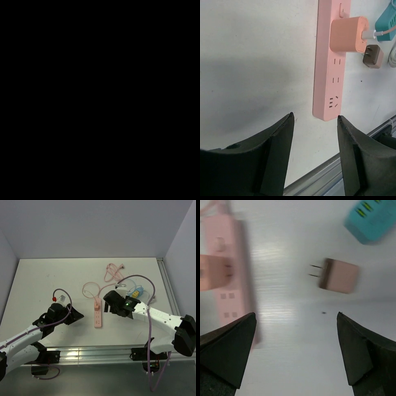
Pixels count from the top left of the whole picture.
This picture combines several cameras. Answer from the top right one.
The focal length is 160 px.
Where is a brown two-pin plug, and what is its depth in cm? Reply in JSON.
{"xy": [373, 56], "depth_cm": 33.9}
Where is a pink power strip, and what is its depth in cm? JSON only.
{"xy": [331, 61], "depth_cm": 22.9}
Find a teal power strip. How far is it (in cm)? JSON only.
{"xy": [392, 20], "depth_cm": 35.3}
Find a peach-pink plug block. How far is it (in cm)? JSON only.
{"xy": [348, 34], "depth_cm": 19.9}
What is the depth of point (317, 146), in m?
0.291
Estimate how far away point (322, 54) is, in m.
0.230
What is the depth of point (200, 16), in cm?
13.4
